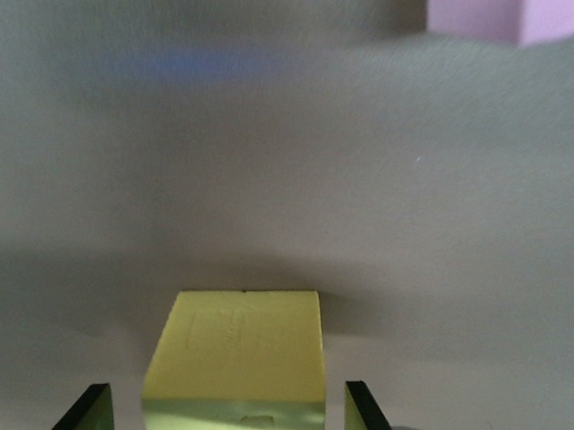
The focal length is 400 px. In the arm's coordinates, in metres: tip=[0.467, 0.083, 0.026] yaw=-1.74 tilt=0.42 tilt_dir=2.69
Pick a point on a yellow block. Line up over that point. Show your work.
Yellow block: at (238, 354)
Going straight down, the gripper lands at: (229, 387)
Gap right in the image ≈ 0.007 m
Gap up in the image ≈ 0.034 m
Image right, in the arm's axes = (cos(yaw), sin(yaw)) = (cos(-1.74), sin(-1.74)) = (-0.168, -0.986)
Image up, in the arm's axes = (-sin(yaw), cos(yaw)) = (0.986, -0.168)
Move = gap right × image right + gap up × image up = 0.007 × (-0.168, -0.986) + 0.034 × (0.986, -0.168) = (0.032, -0.013) m
Goal = tip + move = (0.467, 0.083) + (0.032, -0.013) = (0.499, 0.070) m
Length of the move = √(0.032² + (-0.013)²) = 0.035 m
Lined up before the move (within 0.02 m)? 0.035 ≥ 0.02, so no
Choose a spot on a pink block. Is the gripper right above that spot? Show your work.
Pink block: at (503, 17)
Going straight down, the gripper lands at: (229, 387)
Gap right in the image ≈ 0.063 m
Gap up in the image ≈ 0.132 m
Image right, in the arm's axes = (cos(yaw), sin(yaw)) = (cos(-1.74), sin(-1.74)) = (-0.168, -0.986)
Image up, in the arm's axes = (-sin(yaw), cos(yaw)) = (0.986, -0.168)
Move = gap right × image right + gap up × image up = 0.063 × (-0.168, -0.986) + 0.132 × (0.986, -0.168) = (0.120, -0.084) m
Goal = tip + move = (0.467, 0.083) + (0.120, -0.084) = (0.587, -0.001) m
Length of the move = √(0.120² + (-0.084)²) = 0.146 m
Lined up (within 0.02 m)? 0.146 ≥ 0.02, so no
